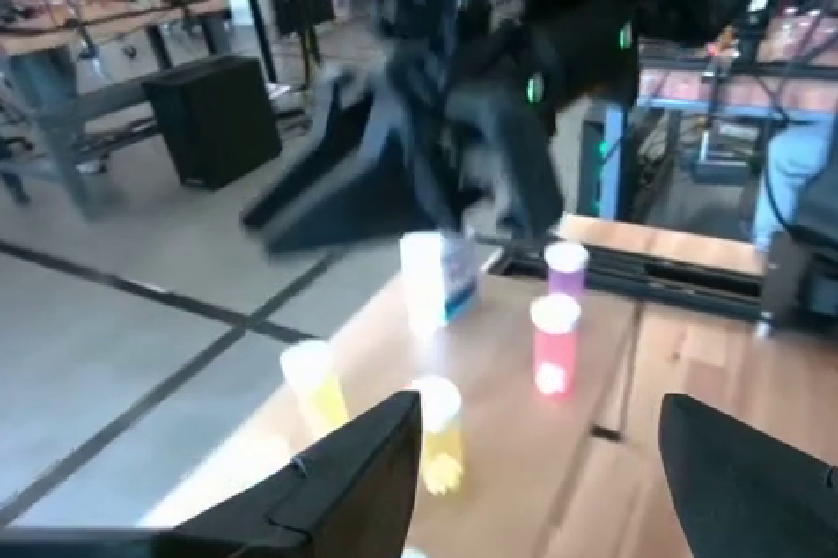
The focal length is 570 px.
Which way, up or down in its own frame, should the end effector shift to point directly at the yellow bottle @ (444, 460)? Move the gripper down.
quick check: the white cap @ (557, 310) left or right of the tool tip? Right.
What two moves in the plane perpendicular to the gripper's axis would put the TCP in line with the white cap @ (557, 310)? It's 2 centimetres right and 5 centimetres down in the gripper's frame.
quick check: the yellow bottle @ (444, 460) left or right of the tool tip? Left.
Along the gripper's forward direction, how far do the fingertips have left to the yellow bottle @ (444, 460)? Around 15 centimetres to go.
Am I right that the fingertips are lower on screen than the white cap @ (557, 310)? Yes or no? Yes.
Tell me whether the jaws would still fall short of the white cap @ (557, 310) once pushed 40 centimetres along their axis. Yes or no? No
